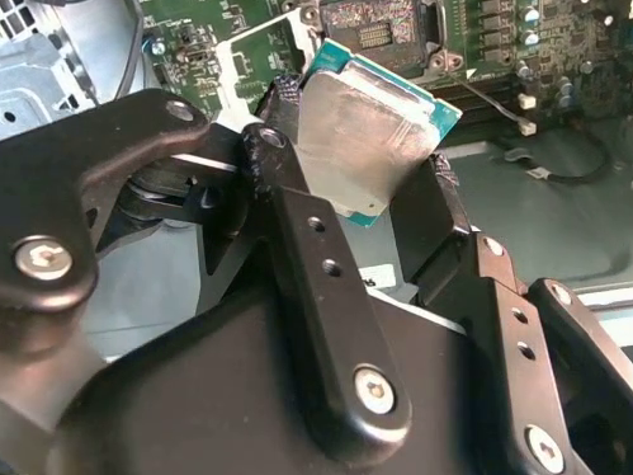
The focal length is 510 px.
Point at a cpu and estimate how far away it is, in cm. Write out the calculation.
Position in the image: (363, 137)
Edge pixels: (299, 101), (411, 168)
Apparent size = √((411 − 299)² + (168 − 101)²) = 131 px
Actual size ≈ 3.9 cm
Depth = focal length × actual size / apparent size = 510 × 3.9 / 131 = 15.2 cm
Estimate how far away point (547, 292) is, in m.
0.11
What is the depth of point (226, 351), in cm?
6.5
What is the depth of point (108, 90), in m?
0.35
